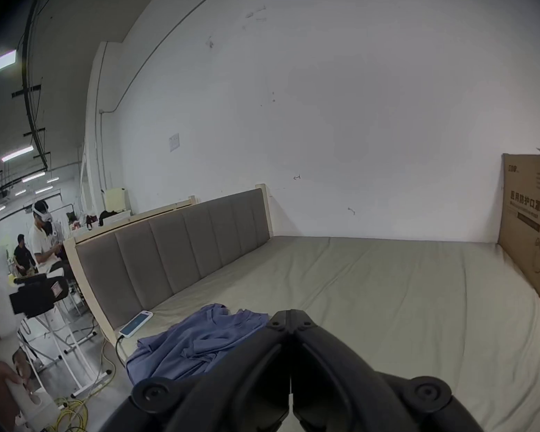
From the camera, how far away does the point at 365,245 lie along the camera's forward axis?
951mm

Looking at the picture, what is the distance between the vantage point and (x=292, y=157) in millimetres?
1228

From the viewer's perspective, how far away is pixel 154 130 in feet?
7.08

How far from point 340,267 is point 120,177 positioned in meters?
4.32

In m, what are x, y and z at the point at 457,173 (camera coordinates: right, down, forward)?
(0.948, -0.245, 0.685)

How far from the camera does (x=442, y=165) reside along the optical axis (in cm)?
72.7

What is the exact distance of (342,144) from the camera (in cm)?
102.6

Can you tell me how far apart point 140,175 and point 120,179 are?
116.1 cm

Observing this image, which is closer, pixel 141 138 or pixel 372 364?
pixel 372 364

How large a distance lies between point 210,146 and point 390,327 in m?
1.74

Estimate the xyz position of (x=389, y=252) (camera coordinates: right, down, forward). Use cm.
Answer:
(56.8, 17.1, 81.4)

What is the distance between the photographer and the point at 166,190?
2.24m

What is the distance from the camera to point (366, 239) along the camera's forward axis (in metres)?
1.03

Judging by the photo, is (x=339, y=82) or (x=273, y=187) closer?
(x=339, y=82)

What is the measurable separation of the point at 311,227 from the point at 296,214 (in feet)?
0.44

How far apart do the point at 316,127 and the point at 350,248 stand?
72.6 centimetres

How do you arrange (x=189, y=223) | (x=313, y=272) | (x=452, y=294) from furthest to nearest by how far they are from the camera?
(x=189, y=223), (x=313, y=272), (x=452, y=294)

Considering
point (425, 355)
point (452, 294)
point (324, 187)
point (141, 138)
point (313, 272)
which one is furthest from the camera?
point (141, 138)

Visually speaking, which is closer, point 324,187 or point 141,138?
point 324,187

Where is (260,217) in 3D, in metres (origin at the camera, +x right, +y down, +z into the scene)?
(-0.062, 0.010, 1.326)

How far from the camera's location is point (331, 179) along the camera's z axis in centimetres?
111.7

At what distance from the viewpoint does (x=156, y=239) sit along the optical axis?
29.44 inches

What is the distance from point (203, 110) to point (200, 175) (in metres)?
0.61
